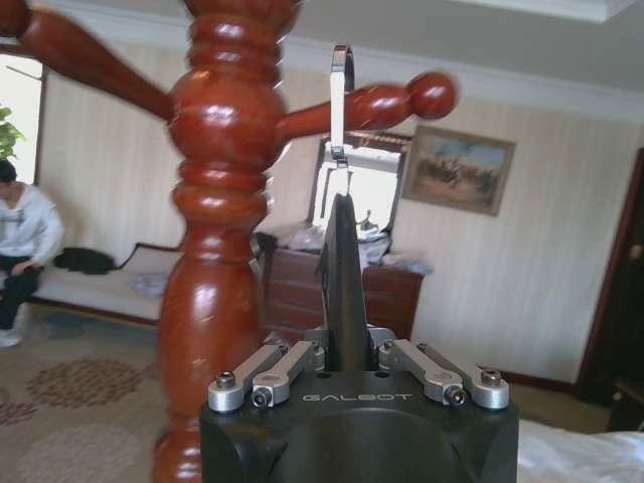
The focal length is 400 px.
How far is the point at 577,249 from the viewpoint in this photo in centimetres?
329.1

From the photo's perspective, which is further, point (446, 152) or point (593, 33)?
point (446, 152)

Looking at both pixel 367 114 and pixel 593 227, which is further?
pixel 593 227

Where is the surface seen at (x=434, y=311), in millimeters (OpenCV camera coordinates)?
(951, 554, 3418)

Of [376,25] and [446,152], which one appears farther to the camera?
[446,152]

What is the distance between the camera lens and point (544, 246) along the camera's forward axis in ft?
10.837

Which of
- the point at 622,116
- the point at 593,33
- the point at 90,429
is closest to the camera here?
the point at 90,429

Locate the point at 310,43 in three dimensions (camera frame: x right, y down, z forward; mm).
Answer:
(-109, -1653, 3204)

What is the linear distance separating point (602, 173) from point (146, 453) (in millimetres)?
3736

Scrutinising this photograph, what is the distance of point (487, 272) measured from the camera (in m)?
3.355

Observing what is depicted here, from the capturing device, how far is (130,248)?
11.417 ft

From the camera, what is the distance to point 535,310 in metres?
3.369

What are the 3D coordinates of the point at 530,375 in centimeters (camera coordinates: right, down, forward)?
(180.2, 112.1, 343.3)

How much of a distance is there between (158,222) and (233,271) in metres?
3.450

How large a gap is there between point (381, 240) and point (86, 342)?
225.3 centimetres

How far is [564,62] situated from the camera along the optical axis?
2791mm

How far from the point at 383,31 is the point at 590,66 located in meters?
1.477

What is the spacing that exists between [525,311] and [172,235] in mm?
3113

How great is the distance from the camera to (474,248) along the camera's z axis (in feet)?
10.949

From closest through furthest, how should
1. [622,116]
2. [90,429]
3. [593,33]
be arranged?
[90,429], [593,33], [622,116]

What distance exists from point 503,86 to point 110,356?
3.577 metres

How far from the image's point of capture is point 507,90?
3.170 m

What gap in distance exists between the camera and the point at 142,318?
2756 millimetres
